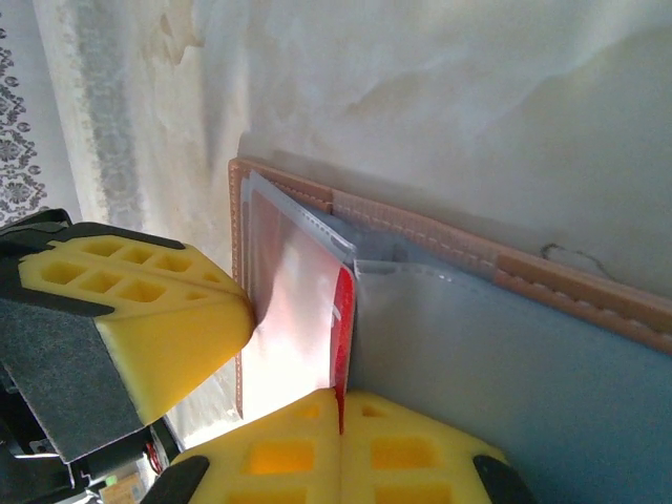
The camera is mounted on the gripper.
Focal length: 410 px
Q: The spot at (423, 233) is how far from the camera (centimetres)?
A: 7.7 centimeters
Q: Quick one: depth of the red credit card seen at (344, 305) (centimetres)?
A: 9.0 centimeters
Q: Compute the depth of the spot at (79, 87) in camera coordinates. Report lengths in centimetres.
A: 37.0 centimeters
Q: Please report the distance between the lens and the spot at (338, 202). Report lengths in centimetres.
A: 9.6 centimeters
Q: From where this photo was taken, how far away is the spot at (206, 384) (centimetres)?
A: 23.3 centimeters
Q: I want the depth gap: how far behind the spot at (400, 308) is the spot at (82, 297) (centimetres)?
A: 2.5 centimeters
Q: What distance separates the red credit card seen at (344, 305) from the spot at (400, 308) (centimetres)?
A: 1.4 centimeters
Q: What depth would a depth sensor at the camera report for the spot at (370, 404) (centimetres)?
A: 8.2 centimeters
